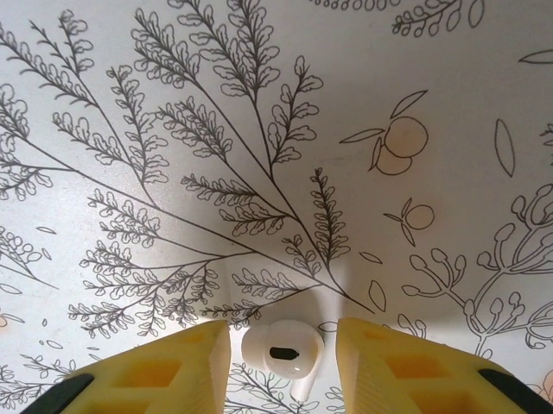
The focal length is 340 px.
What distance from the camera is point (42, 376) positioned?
116mm

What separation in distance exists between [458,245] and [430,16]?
53 millimetres

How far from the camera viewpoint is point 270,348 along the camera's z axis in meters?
0.089

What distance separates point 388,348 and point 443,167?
0.042 meters

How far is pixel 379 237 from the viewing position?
3.32 inches

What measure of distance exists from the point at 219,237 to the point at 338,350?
0.044 meters

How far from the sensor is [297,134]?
0.242ft

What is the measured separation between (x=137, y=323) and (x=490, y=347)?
10.6 centimetres

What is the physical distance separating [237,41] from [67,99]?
0.130 feet

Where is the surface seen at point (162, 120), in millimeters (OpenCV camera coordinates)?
(-26, -19, 74)

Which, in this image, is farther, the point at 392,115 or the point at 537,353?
the point at 537,353

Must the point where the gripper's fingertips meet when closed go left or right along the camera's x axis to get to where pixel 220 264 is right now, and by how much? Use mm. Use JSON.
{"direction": "left", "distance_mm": 17}

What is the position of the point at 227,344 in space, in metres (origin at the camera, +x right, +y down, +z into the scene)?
(-0.014, 0.037, 0.091)

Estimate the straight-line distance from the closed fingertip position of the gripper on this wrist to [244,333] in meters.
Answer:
0.011

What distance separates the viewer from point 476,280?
8.9 centimetres

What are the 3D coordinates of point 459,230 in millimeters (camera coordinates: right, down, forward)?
(44, 6, 82)

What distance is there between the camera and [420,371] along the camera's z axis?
72 millimetres

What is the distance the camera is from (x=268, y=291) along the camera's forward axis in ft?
0.308

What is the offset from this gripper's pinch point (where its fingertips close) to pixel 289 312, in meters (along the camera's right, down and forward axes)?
(0.002, -0.005, 0.004)

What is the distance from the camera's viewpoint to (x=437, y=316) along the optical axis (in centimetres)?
9.5

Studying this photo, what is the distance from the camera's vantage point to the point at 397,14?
2.47 inches

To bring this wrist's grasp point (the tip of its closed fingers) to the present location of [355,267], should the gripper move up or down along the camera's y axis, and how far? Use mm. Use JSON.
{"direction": "up", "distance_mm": 20}

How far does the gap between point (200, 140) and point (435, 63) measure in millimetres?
51

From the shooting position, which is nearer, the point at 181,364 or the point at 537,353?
the point at 181,364

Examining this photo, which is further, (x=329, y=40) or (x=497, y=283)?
(x=497, y=283)
